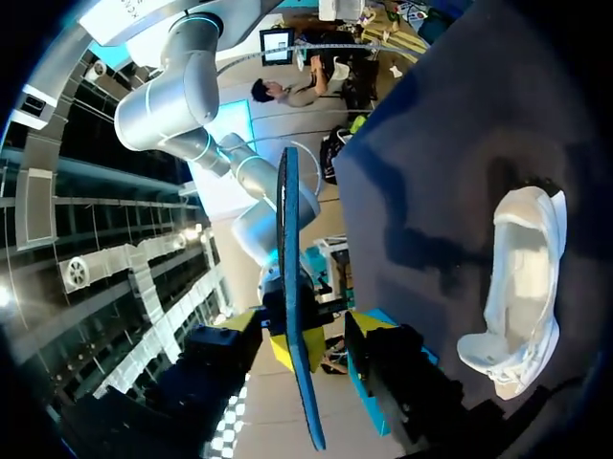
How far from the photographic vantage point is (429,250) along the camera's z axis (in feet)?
1.237

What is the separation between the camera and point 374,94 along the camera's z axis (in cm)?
154.0

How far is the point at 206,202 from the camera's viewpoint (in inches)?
71.34

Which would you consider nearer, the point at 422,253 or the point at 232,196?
the point at 422,253

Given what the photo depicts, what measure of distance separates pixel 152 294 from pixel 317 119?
15.709 feet

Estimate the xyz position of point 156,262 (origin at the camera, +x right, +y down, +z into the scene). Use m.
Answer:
(-3.953, 0.750, 4.328)

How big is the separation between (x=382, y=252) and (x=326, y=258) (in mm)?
1364

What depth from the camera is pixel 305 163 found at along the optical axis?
207.5cm

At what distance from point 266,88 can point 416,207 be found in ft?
5.897

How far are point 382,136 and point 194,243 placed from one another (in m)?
7.024

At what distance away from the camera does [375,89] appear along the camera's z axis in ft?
4.934

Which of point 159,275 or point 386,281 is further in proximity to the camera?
point 159,275

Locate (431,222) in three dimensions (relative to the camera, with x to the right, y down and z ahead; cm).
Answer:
(26.0, -2.5, 35.7)

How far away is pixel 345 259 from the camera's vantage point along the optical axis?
6.640ft

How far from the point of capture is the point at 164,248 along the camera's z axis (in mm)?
4424

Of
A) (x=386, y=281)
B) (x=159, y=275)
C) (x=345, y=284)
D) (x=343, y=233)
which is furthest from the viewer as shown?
(x=159, y=275)

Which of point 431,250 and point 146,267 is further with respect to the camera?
point 146,267

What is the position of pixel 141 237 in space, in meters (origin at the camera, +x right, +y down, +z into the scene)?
(-4.282, 0.083, 4.045)

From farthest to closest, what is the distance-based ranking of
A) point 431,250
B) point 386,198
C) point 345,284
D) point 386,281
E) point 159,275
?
1. point 159,275
2. point 345,284
3. point 386,281
4. point 386,198
5. point 431,250

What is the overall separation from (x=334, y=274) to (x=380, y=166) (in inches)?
64.11

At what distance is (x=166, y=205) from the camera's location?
16.456 feet

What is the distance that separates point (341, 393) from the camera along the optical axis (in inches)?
66.77

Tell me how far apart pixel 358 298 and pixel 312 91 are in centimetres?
167.1
